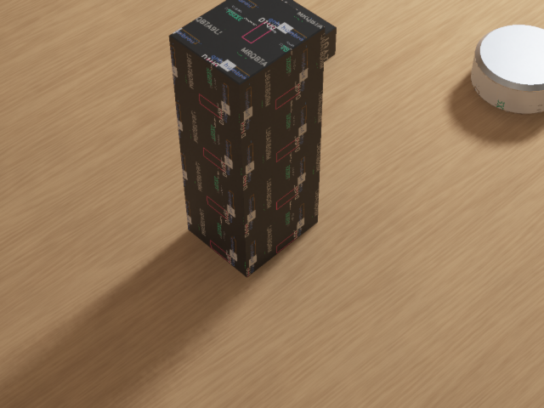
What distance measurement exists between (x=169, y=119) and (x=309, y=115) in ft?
0.702

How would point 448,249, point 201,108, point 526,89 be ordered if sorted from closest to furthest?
point 201,108 < point 448,249 < point 526,89

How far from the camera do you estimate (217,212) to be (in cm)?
82.4

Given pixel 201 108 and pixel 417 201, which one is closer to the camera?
pixel 201 108

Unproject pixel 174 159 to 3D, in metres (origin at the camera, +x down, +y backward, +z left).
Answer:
(-0.037, -0.932, 0.081)

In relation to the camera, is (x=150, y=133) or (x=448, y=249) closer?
(x=448, y=249)

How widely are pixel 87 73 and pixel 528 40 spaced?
392mm

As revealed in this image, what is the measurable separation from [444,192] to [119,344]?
0.290 metres

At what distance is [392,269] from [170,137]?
0.228 meters

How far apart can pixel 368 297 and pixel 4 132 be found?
1.143 feet

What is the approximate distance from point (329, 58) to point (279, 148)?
0.256 metres

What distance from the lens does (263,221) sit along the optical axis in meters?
0.819

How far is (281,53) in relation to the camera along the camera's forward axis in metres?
0.717

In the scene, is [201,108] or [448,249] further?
[448,249]

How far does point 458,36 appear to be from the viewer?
3.385ft

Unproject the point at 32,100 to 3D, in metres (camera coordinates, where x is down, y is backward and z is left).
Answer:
(-0.091, -0.979, 0.210)

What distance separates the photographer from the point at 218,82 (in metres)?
0.716

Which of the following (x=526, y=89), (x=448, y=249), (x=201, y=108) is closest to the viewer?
(x=201, y=108)

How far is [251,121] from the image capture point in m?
0.732

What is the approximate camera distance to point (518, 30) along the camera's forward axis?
0.983m

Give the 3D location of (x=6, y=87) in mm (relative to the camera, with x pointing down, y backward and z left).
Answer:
(-104, -991, 236)

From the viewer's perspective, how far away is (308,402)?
77.8 cm

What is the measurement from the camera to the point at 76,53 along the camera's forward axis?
1.020 metres
